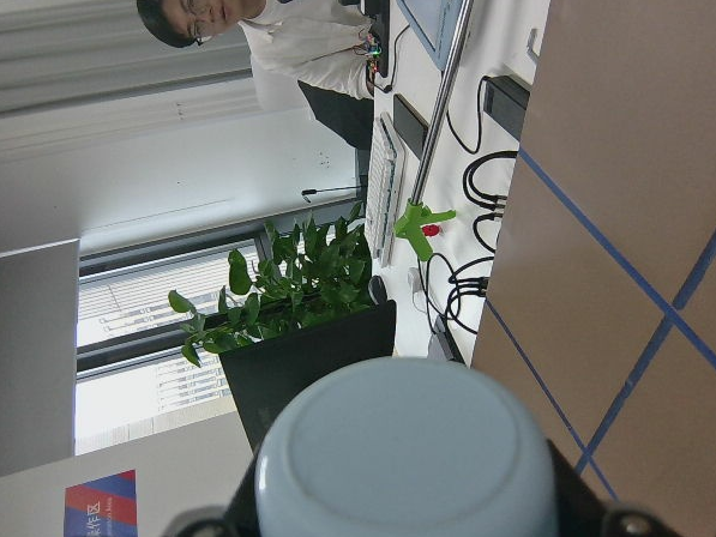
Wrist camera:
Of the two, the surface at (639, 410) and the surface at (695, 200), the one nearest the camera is the surface at (695, 200).
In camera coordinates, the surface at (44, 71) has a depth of 3089mm.
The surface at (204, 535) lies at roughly 109mm from the camera.
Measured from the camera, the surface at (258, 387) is 1013mm away.
